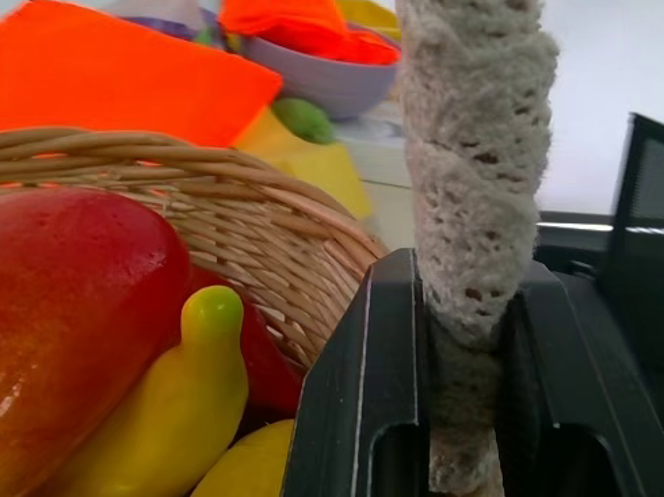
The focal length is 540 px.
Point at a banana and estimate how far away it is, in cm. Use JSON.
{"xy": [164, 435], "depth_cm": 12.6}
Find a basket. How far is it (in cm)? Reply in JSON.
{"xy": [255, 225], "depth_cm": 19.5}
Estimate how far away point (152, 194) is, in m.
0.18
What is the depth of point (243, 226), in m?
0.20
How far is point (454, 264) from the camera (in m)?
0.07
